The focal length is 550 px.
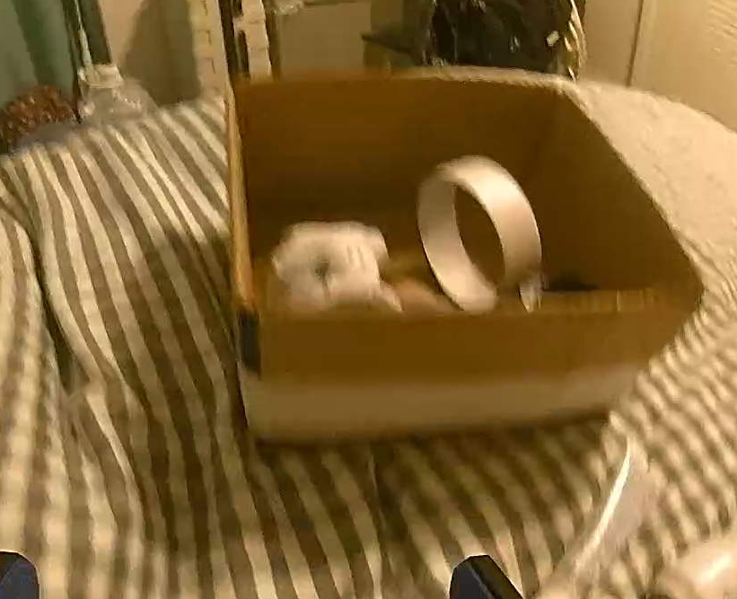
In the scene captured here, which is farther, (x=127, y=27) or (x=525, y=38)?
(x=127, y=27)

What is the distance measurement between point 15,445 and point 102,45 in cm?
220.5

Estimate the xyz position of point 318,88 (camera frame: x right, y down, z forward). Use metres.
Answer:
(-0.025, -0.128, 0.316)

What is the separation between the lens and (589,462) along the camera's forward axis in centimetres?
26.7

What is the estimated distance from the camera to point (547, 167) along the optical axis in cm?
37.5

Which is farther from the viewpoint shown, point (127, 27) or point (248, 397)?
point (127, 27)

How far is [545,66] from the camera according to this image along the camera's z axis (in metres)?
1.45

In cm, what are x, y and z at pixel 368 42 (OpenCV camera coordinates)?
(4.1, -89.1, 178.0)

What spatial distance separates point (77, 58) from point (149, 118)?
6.190 feet

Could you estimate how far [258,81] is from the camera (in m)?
0.30

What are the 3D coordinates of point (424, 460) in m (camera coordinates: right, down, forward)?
(0.029, 0.076, 0.260)

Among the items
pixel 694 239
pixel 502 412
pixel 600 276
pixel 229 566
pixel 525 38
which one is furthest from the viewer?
pixel 525 38

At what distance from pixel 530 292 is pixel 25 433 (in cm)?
27.1

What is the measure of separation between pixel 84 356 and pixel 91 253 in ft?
0.30

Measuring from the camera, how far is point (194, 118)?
46.5cm

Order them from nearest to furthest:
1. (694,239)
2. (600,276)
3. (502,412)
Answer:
(502,412) < (600,276) < (694,239)

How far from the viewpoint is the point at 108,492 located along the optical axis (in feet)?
0.64

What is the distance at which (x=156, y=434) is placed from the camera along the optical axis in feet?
0.78

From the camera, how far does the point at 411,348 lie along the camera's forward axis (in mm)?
205

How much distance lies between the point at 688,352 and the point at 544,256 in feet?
0.40

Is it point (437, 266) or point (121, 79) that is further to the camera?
point (121, 79)

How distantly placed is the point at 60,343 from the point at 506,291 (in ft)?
0.82

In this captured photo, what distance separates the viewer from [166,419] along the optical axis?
247 mm
